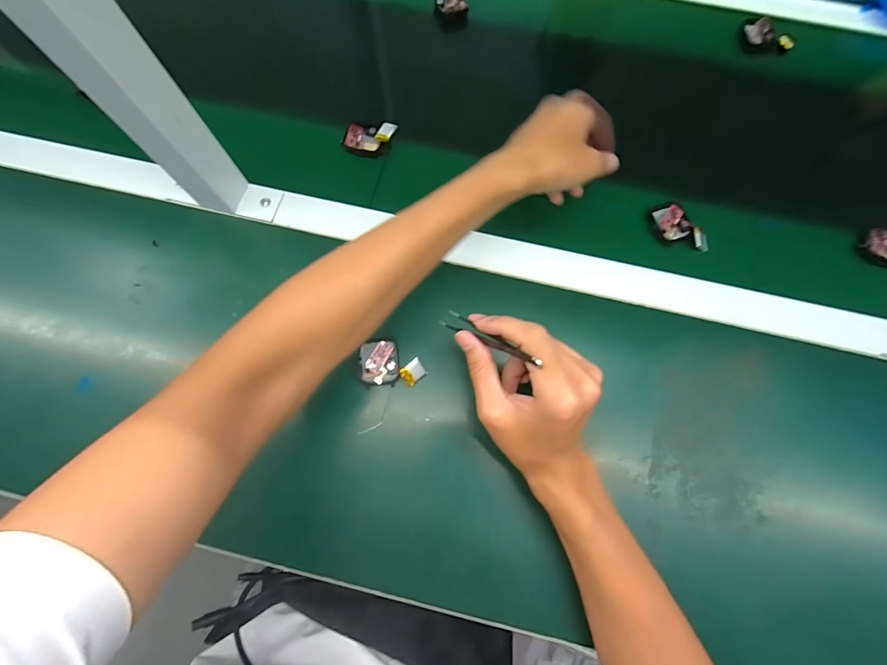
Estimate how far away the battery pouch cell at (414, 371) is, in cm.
34.5
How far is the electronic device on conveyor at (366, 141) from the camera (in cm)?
42.2
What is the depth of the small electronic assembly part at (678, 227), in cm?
39.4
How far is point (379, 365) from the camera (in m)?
0.34
